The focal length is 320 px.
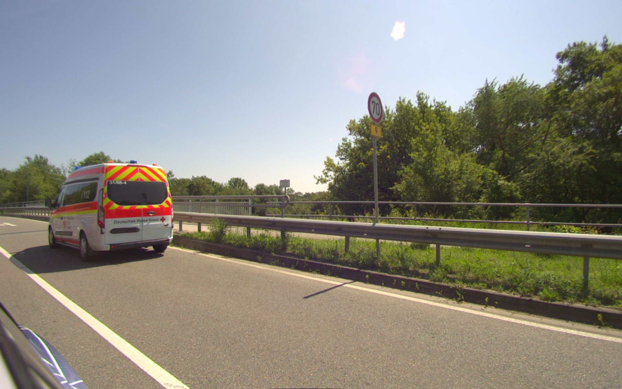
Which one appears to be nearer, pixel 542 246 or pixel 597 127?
pixel 542 246

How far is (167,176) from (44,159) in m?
81.8

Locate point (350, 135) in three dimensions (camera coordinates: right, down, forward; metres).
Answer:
(3.77, -4.84, 27.56)

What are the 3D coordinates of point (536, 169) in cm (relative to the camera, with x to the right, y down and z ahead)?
(1271, -129, 1786)

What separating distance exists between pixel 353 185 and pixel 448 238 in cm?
1873

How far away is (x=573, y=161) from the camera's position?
47.0 ft

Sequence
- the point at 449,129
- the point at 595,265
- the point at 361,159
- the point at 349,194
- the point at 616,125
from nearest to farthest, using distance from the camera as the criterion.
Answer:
the point at 595,265
the point at 616,125
the point at 449,129
the point at 349,194
the point at 361,159

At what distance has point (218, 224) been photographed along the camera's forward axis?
9212 millimetres

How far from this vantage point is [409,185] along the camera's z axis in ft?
55.1

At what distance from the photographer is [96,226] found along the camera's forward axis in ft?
22.8

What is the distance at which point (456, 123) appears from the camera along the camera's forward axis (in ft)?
84.3

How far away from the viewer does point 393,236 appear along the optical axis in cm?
602

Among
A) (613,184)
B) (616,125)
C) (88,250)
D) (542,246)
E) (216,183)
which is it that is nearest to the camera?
(542,246)

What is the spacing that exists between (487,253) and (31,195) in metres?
59.1

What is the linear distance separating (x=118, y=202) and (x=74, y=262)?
7.86 ft

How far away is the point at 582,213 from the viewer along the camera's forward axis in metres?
17.2

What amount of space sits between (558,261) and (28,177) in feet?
200

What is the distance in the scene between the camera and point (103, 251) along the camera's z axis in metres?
6.87

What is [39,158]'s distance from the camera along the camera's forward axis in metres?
68.8

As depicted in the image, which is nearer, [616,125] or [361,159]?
[616,125]

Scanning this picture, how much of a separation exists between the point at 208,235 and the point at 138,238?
11.3 feet

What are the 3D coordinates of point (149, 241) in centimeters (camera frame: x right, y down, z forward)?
(-335, 99, 692)

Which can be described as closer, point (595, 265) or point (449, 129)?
point (595, 265)
